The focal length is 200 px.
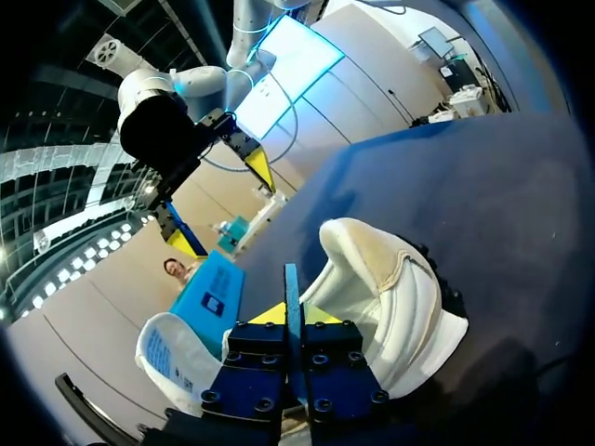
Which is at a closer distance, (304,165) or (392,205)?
(392,205)

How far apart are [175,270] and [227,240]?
66.8 cm

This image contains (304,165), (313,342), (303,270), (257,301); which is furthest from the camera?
(304,165)

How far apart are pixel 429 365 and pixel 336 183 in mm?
528

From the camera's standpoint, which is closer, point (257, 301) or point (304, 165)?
point (257, 301)

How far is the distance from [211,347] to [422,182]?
1.562 ft

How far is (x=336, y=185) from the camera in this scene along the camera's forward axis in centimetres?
54.9

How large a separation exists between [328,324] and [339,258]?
4.1cm

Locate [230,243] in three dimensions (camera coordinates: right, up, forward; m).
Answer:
(-0.616, -0.152, 1.774)

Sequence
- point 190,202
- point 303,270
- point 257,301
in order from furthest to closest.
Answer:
point 190,202
point 257,301
point 303,270

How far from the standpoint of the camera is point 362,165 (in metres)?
0.487

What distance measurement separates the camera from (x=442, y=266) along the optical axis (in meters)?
0.144

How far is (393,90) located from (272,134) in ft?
5.060

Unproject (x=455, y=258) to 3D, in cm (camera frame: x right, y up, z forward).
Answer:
(14.6, -2.8, 13.5)

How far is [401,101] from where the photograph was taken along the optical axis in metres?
1.726

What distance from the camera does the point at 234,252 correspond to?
1.798 m

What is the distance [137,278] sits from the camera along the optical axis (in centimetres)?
162.9

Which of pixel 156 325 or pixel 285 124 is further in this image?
pixel 285 124

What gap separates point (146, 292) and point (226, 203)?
4.744 ft

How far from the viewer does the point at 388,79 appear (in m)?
1.620

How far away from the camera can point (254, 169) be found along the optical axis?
160mm

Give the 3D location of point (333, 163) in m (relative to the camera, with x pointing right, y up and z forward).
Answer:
(0.153, 0.264, 0.764)

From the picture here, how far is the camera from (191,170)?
188 mm
